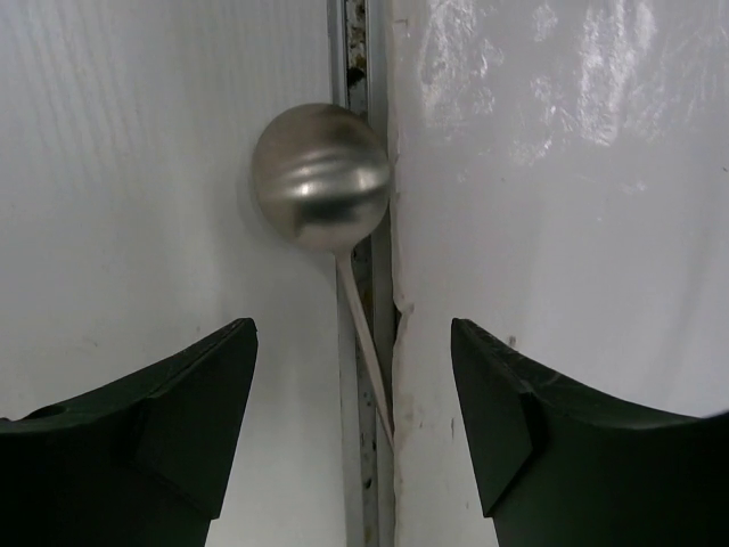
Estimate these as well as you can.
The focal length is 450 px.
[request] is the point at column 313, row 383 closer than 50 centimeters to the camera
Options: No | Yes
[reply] Yes
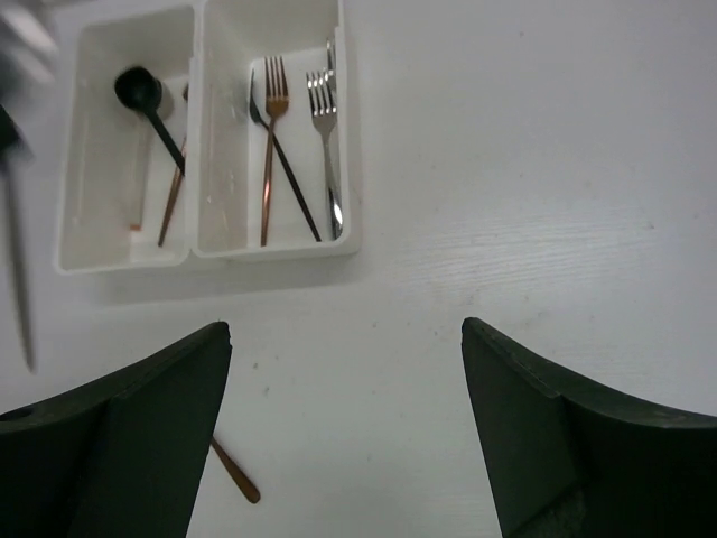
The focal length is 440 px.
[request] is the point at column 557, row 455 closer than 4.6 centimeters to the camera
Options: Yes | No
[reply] No
